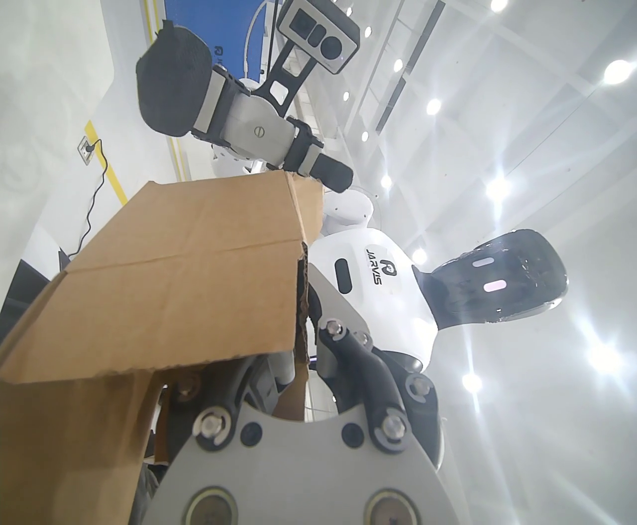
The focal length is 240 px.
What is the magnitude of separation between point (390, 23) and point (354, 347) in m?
6.641

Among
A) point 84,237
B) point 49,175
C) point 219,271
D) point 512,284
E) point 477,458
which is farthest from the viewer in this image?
point 477,458

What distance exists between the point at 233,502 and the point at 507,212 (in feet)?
14.803

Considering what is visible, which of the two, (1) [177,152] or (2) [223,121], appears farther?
(1) [177,152]

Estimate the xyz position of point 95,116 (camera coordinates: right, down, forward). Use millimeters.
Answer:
(-1263, -915, 1335)

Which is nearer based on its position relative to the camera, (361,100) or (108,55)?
(108,55)

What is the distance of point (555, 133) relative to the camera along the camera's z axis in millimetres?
2731

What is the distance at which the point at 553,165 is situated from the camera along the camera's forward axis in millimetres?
2791

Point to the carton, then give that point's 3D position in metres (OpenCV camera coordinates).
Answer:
(174, 278), at (-0.051, 0.004, 0.092)

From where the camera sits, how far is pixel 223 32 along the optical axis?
2157 mm

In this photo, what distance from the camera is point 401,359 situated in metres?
0.385

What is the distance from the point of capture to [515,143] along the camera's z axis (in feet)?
10.364

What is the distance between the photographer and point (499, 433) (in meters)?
3.190

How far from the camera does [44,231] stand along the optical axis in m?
0.606

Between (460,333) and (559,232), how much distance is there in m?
1.950

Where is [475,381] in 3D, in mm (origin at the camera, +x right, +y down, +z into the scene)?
(2665, 1775, 3568)

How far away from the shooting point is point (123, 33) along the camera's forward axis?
1.547 metres

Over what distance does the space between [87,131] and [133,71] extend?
3.172 ft
